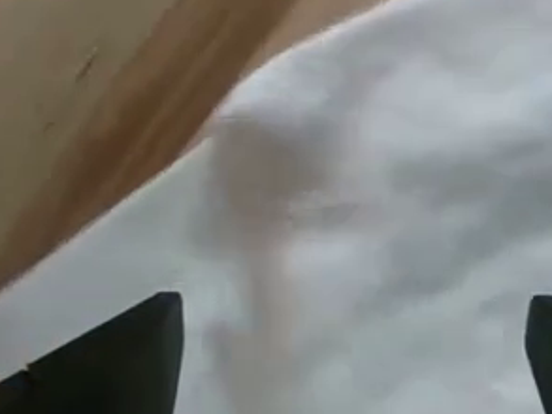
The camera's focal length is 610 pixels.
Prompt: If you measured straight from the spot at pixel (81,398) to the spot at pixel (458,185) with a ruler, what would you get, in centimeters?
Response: 8.6 cm

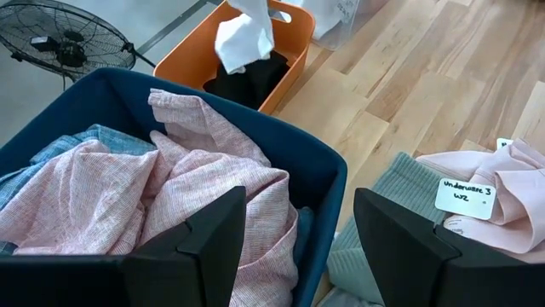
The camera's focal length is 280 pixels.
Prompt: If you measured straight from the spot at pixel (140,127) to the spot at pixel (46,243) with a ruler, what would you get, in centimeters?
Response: 15.7 cm

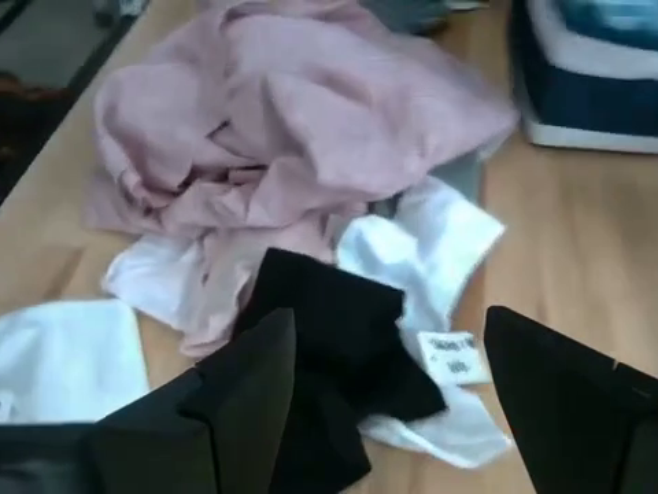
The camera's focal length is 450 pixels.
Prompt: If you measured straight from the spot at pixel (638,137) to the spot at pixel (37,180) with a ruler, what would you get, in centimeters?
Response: 51.5 cm

